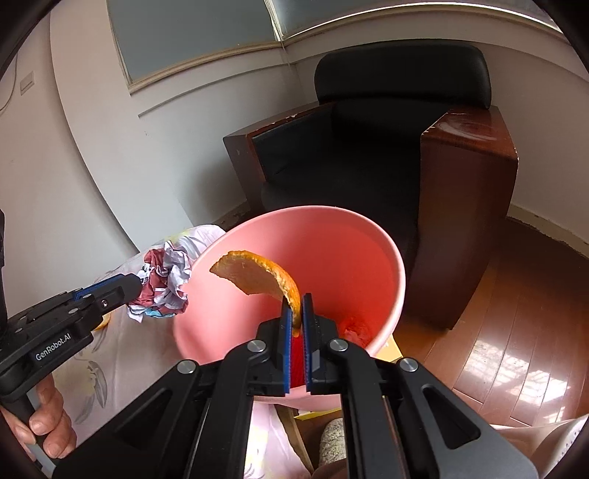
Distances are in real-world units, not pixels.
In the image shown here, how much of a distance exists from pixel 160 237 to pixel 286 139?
65.8 centimetres

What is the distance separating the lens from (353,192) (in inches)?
22.85

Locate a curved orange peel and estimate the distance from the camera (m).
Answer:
(258, 275), 0.130 m

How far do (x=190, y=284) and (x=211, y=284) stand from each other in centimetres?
3.2

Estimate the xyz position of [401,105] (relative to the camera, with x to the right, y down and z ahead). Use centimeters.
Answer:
(39.8, -51.4, 67.1)

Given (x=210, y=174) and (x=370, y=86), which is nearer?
(x=370, y=86)

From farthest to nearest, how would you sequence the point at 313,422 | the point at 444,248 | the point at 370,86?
1. the point at 370,86
2. the point at 313,422
3. the point at 444,248

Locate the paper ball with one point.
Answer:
(166, 282)

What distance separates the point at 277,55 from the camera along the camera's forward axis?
3.373ft

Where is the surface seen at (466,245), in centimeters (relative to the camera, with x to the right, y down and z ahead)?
(33.4, 0.5, 35.0)

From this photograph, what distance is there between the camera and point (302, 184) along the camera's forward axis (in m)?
0.69

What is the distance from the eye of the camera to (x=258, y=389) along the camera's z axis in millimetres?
65

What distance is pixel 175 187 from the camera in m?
1.04

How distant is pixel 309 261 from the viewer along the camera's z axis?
30.9 cm

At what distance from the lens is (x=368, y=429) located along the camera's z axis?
0.132 ft

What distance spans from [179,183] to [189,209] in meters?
0.15

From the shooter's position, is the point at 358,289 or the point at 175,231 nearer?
the point at 358,289

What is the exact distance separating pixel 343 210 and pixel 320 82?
0.96 meters

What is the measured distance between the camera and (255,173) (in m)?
0.76
